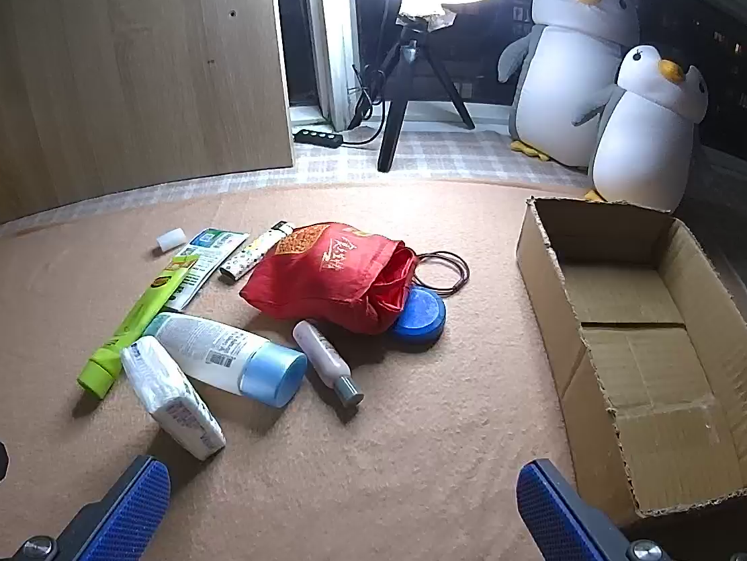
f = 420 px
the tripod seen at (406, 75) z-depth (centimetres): 41
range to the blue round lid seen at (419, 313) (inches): 12
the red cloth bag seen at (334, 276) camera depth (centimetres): 29
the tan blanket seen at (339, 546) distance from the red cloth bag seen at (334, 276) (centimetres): 18
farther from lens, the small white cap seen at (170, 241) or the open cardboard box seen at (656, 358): small white cap
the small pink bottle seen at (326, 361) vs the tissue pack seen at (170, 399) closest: tissue pack
